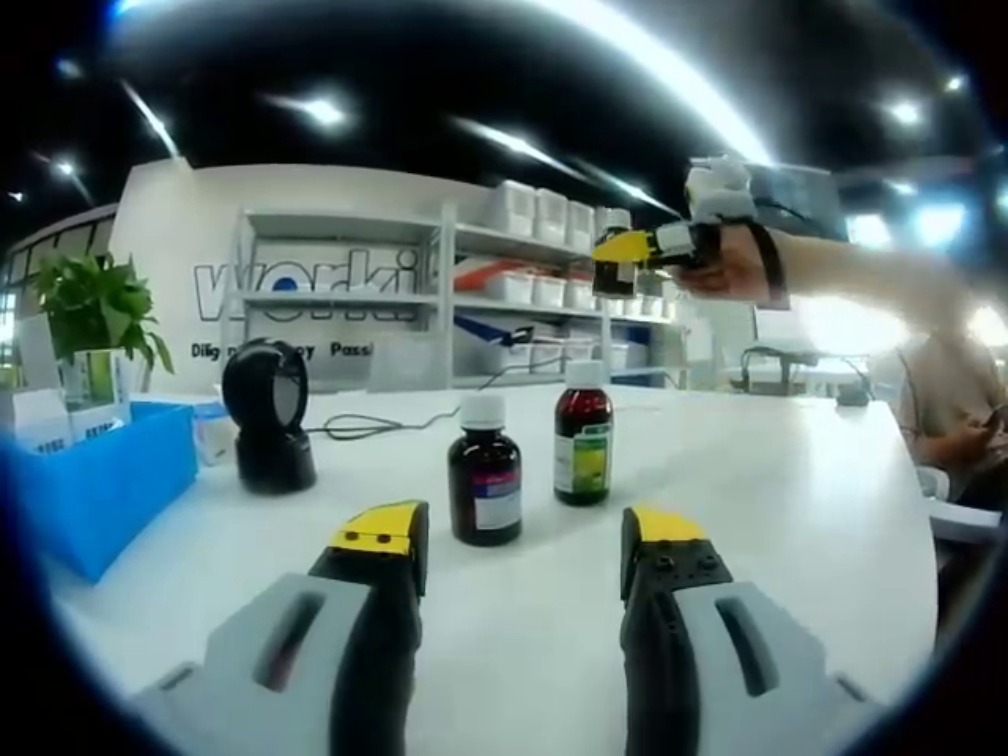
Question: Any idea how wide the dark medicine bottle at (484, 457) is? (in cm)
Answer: 4.3

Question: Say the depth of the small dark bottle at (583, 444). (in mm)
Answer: 247

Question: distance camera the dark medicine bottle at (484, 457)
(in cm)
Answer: 19.1

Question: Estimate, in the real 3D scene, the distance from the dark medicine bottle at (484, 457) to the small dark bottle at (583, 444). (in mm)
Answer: 91

